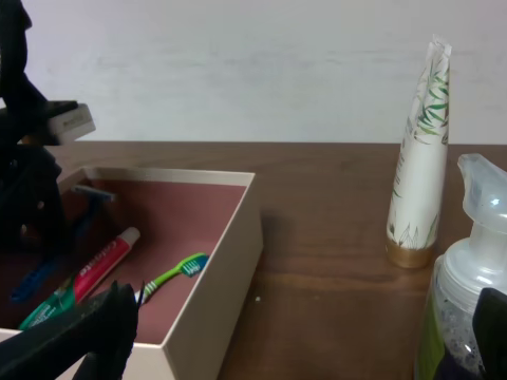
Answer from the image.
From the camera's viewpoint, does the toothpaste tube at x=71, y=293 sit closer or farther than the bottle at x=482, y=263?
Farther.
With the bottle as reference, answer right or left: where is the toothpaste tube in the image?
Left.
